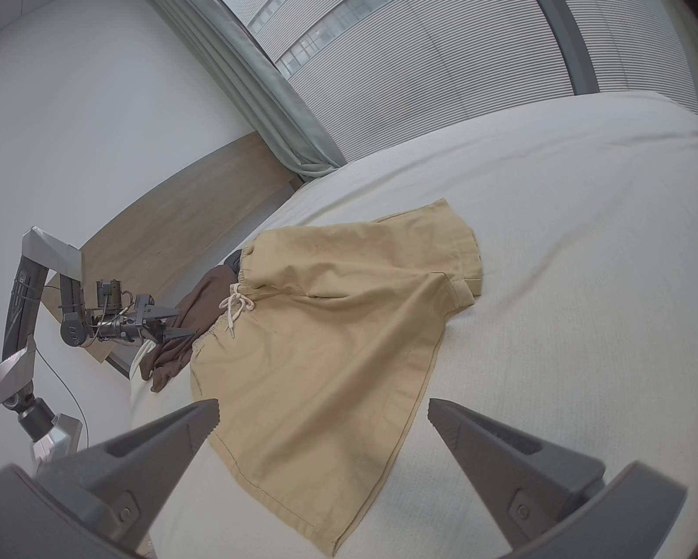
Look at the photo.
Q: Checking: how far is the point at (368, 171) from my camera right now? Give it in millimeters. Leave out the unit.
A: 798
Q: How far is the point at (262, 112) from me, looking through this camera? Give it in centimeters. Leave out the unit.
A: 106.2
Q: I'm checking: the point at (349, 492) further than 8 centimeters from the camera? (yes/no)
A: yes
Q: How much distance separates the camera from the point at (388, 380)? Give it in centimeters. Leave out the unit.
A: 17.3
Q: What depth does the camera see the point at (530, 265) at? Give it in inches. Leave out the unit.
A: 7.3
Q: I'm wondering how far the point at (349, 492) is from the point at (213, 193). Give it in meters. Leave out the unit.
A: 1.241
